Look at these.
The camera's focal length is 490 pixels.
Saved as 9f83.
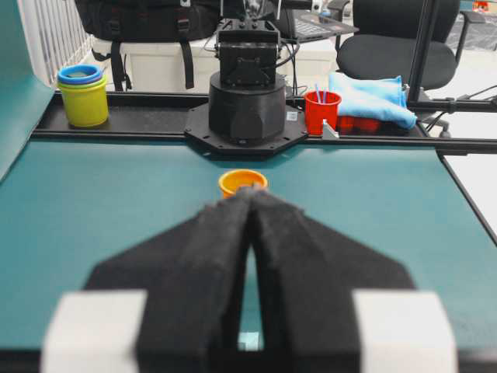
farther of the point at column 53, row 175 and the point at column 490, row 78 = point at column 490, row 78
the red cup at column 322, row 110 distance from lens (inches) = 32
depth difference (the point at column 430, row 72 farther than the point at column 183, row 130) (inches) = 43
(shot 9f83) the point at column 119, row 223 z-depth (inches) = 25
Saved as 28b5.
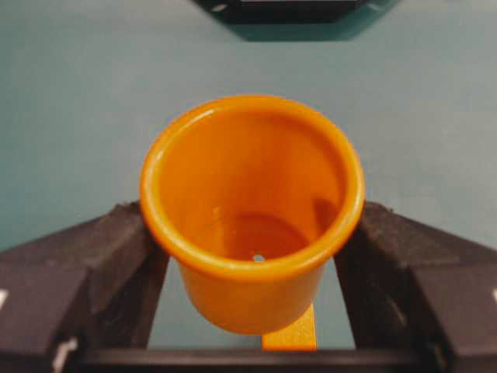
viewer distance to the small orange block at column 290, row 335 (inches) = 8
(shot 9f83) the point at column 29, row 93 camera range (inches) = 34
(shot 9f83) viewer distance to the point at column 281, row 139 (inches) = 31
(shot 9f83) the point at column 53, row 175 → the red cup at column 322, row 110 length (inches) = 17
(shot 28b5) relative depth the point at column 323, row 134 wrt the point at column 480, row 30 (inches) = -9
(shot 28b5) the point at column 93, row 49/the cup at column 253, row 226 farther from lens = point at column 93, row 49
